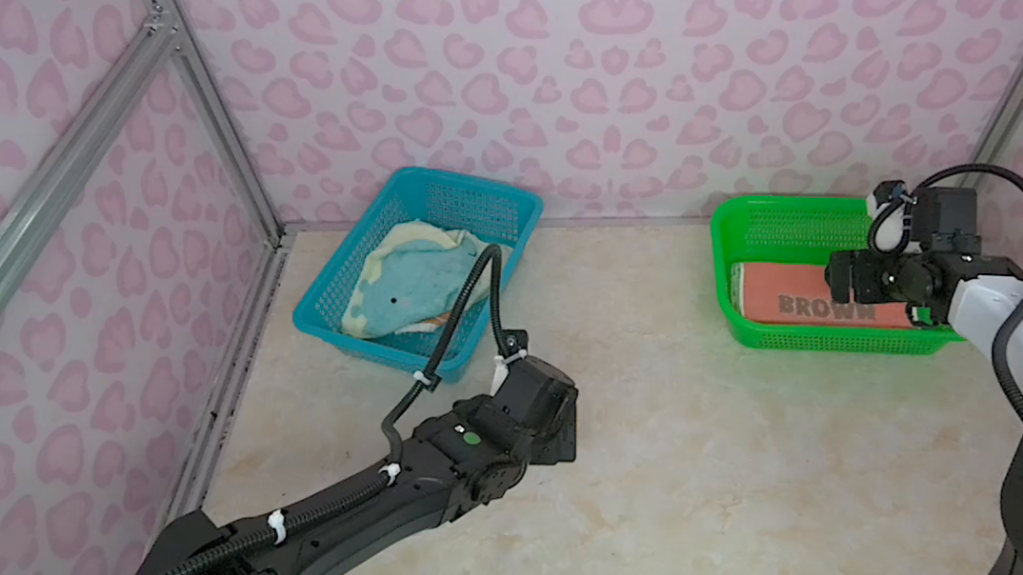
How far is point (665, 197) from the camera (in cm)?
122.6
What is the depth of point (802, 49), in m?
1.03
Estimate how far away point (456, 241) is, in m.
1.15
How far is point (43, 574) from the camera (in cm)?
75.5
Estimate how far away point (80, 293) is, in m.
0.82
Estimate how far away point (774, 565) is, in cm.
86.4
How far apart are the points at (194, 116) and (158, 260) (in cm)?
23.0
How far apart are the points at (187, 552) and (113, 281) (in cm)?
57.5
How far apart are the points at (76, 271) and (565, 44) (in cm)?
67.8
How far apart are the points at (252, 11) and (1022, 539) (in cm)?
105.1
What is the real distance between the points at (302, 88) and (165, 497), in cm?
61.1
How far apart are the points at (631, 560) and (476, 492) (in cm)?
34.5
